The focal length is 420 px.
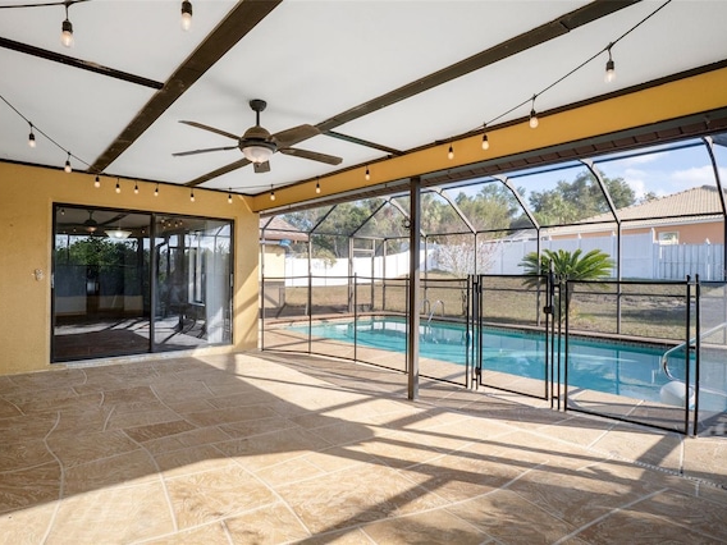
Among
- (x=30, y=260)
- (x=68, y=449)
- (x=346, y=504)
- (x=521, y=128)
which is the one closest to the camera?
(x=346, y=504)

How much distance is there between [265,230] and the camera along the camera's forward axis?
1121 cm

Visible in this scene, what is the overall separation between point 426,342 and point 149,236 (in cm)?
617

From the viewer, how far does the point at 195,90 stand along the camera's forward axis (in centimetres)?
312

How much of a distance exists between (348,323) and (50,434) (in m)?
8.20

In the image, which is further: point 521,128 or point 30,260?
point 30,260

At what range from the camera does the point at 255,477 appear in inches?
107

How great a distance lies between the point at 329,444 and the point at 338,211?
13.9 meters

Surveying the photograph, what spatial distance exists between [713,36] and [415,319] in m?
3.23

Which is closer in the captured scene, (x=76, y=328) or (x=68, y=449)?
(x=68, y=449)

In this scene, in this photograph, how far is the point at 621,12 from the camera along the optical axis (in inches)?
86.1

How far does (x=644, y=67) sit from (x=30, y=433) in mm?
5339

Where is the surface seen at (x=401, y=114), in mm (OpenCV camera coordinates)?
(322, -1357, 3582)

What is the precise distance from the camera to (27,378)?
505cm

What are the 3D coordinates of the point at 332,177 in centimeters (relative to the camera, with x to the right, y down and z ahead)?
(-44, -133, 580)

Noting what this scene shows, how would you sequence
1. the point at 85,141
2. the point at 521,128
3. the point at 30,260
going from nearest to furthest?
the point at 521,128, the point at 85,141, the point at 30,260

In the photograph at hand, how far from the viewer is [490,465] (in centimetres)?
299

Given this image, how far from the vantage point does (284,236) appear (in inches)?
496

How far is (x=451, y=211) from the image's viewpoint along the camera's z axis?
14.4m

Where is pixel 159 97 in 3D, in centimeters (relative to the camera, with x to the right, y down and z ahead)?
(-160, -137, 323)

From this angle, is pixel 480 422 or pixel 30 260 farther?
pixel 30 260

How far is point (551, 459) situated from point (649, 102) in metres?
2.67

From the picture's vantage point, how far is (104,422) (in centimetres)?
365
